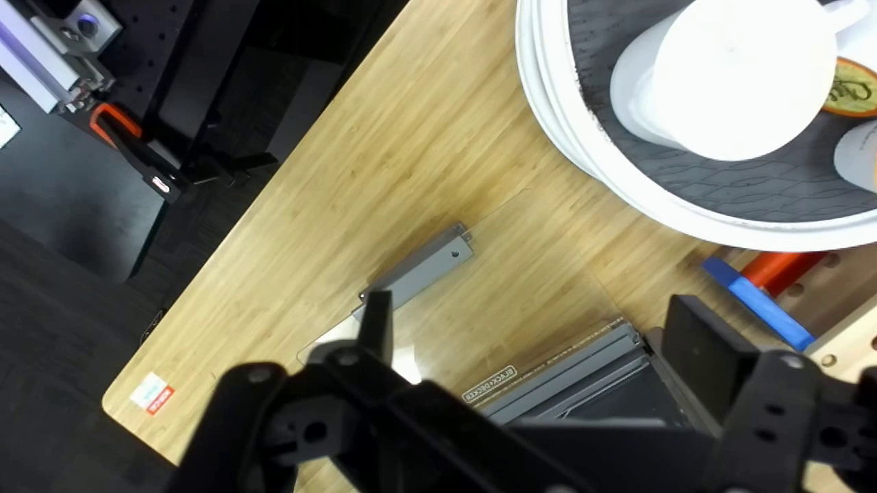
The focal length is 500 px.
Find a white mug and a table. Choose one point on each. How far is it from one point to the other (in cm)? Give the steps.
White mug: pixel (744, 79), depth: about 21.3 cm
Table: pixel (466, 137), depth: about 48.0 cm
Offset in the image plane: about 10.9 cm
Depth offset = 48.0 - 21.3 = 26.7 cm
Distance = sqrt(offset in the image plane^2 + depth offset^2) = sqrt(10.9^2 + 26.7^2) = 28.8 cm
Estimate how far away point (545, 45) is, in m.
0.288
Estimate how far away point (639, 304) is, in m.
0.513
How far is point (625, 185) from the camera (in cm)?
30.6
